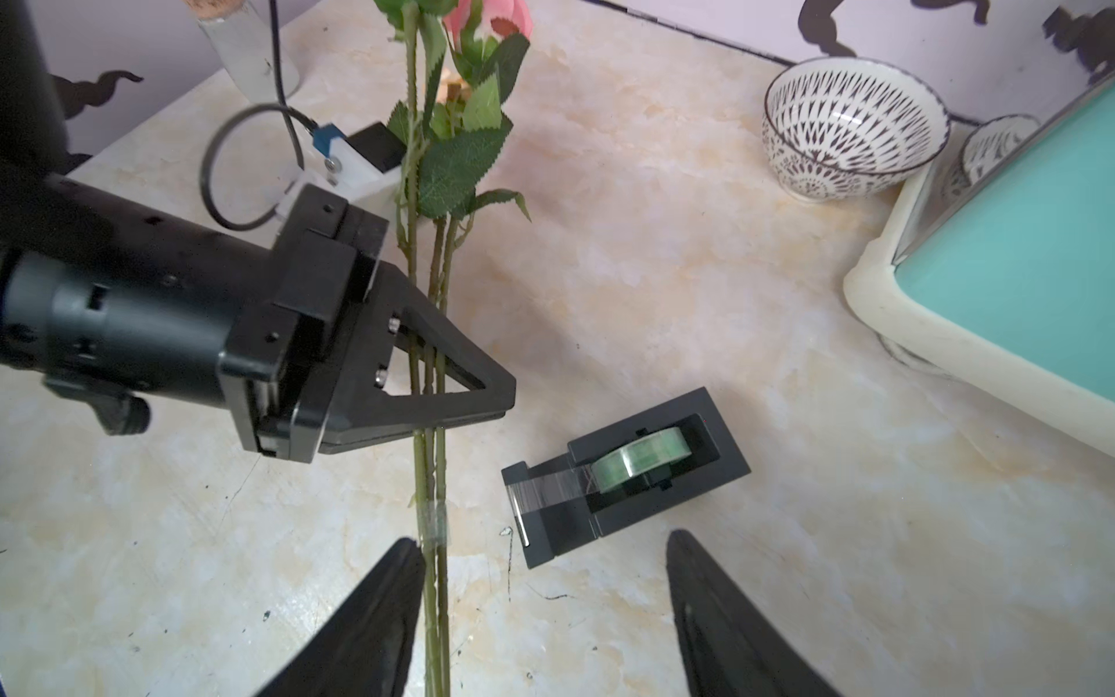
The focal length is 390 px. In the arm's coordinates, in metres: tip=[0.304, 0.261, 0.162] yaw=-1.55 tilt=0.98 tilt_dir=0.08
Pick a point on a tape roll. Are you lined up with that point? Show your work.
Tape roll: pixel (640, 459)
Where the gripper would land, going straight down: (566, 566)
Gap right in the image ≈ 0.037 m
Gap up in the image ≈ 0.039 m
Image right, in the arm's axes = (cos(yaw), sin(yaw)) = (cos(-1.55), sin(-1.55)) = (0.021, -1.000)
Image up, in the arm's axes = (-sin(yaw), cos(yaw)) = (1.000, 0.021)
Move = gap right × image right + gap up × image up = 0.037 × (0.021, -1.000) + 0.039 × (1.000, 0.021) = (0.040, -0.036) m
Target = tip + move = (0.304, 0.261) + (0.040, -0.036) = (0.344, 0.225) m
Length of the move = √(0.040² + (-0.036)²) = 0.054 m
Lined up (within 0.02 m)? 0.054 ≥ 0.02, so no
